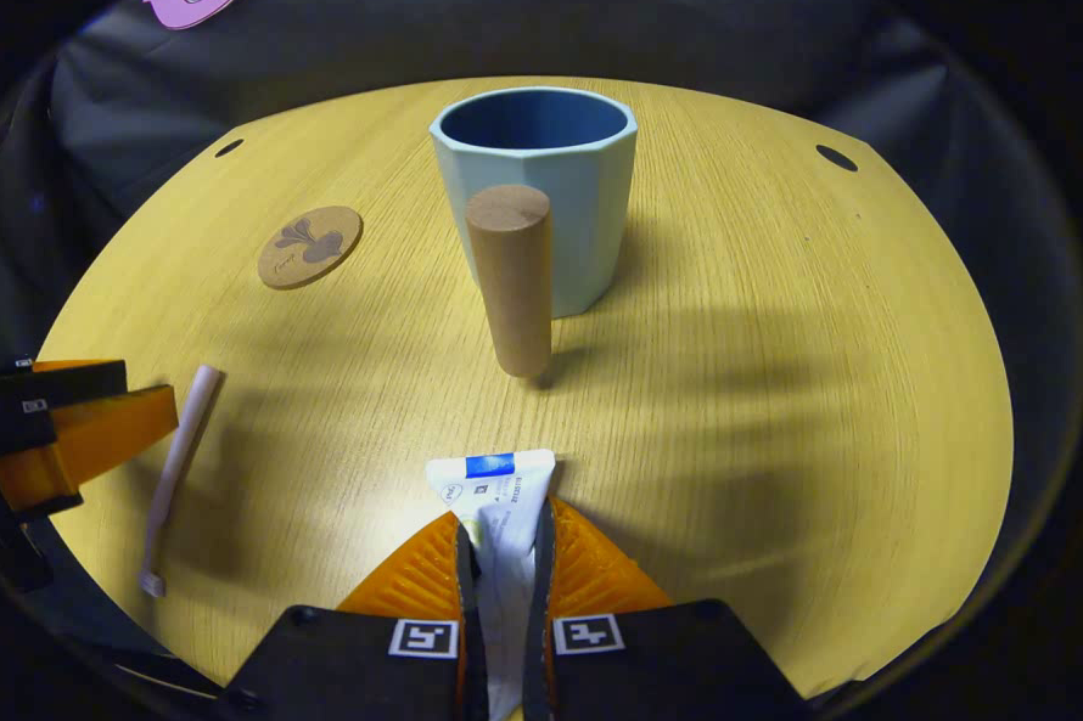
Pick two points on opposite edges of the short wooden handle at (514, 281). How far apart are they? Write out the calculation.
Actual size ≈ 2.1 cm
Endpoints: (478, 281), (550, 281)
Size in pixels = 550 − 478 = 72 px
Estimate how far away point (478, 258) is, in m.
0.104
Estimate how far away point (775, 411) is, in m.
0.153
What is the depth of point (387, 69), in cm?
41.0
